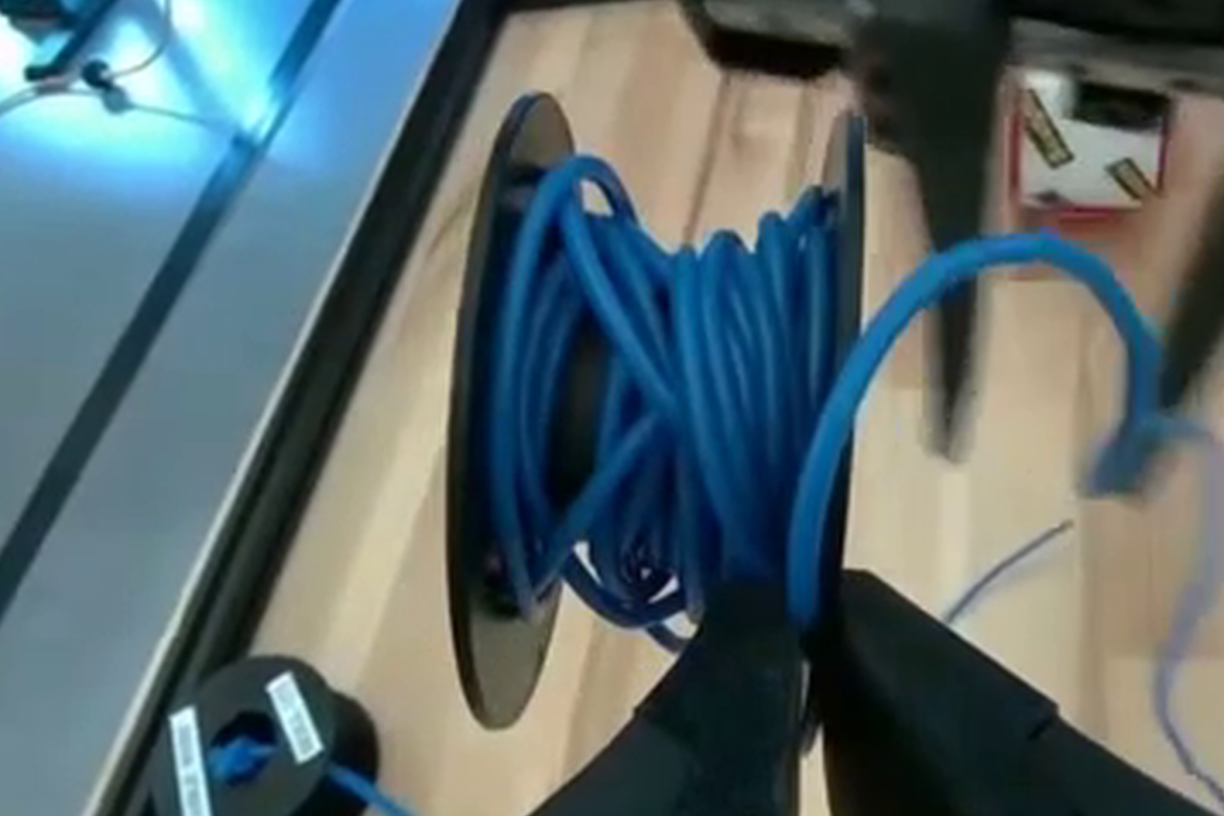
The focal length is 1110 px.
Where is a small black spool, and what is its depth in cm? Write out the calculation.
Location: (269, 701)
Opposite edges: (159, 745), (375, 745)
Size in the image = 375 - 159 = 216 px
True size ~ 7.3 cm
Depth = focal length * true size / size in the image = 1110 * 7.3 / 216 = 37.5 cm
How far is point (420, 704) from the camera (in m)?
0.407
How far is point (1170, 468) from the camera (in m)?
0.388
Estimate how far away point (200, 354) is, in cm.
185.2
